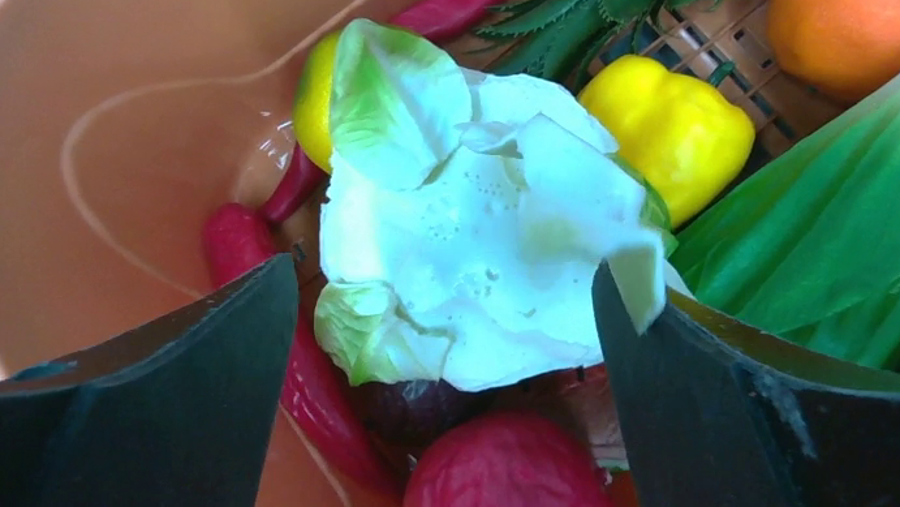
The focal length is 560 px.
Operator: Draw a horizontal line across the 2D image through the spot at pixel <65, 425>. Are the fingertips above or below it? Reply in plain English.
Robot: The fingertips appear above the spot at pixel <65, 425> in the 2D image.
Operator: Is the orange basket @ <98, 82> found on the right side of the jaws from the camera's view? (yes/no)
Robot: No.
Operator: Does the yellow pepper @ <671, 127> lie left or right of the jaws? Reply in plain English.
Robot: That's right.
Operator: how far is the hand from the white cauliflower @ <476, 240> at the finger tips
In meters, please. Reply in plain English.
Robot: Estimated at 0.018 m.
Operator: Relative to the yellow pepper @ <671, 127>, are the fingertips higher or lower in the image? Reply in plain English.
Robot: In the image, the fingertips appear lower than the yellow pepper @ <671, 127>.
